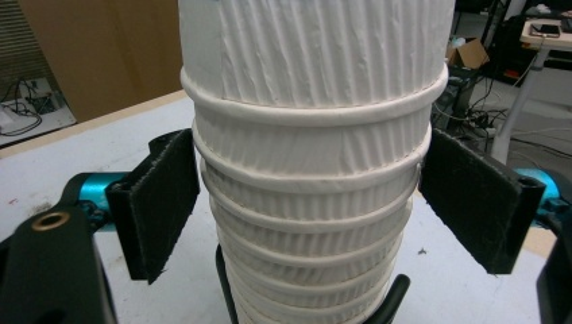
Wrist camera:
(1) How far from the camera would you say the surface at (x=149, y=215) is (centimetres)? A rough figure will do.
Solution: Approximately 7 cm.
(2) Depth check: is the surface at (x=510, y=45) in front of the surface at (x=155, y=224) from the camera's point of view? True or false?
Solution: False.
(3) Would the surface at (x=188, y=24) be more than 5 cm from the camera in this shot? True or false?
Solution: True.
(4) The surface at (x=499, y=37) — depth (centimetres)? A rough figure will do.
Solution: Approximately 226 cm.
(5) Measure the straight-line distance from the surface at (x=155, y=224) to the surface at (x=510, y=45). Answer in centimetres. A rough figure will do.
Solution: Approximately 293 cm.
